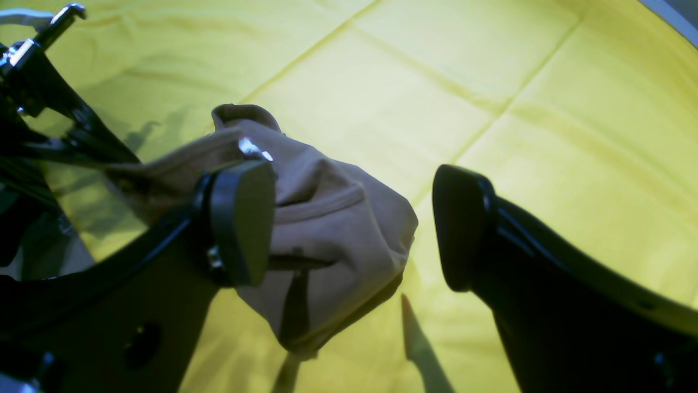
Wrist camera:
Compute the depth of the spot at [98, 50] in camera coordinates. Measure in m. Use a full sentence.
The range from the camera to the spot at [98, 50] is 0.386 metres.
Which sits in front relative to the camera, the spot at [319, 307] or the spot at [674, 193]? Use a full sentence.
Of the spot at [319, 307] and the spot at [674, 193], nearest the camera position is the spot at [319, 307].
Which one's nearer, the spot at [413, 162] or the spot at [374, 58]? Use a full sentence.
In the comparison between the spot at [413, 162] and the spot at [374, 58], the closer to the camera is the spot at [413, 162].
